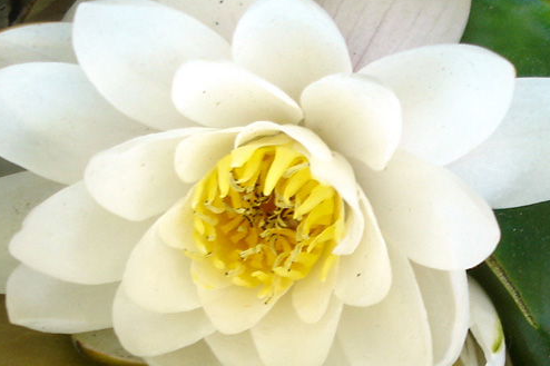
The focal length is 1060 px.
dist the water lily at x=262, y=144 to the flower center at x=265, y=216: 1.4 centimetres.
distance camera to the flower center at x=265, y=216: 18.0 centimetres.
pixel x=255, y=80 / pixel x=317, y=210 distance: 2.6 centimetres.
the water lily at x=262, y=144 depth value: 17.2 centimetres.
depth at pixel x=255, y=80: 16.2 centimetres.
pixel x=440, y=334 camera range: 18.1 centimetres.
